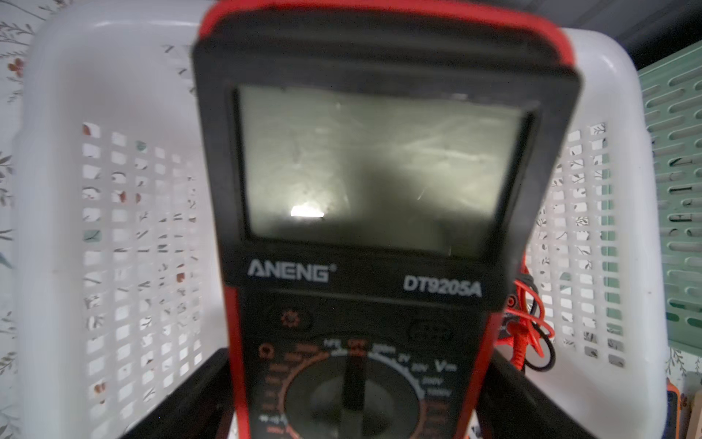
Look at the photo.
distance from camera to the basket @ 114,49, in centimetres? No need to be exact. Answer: 12 centimetres
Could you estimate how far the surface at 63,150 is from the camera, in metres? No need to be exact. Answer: 0.11 metres
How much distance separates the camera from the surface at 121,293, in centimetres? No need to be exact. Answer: 14 centimetres
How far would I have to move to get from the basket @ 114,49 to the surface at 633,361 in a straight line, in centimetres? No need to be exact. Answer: 36 centimetres
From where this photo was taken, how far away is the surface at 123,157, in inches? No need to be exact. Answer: 5 inches
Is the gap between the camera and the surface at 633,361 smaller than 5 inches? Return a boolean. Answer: false
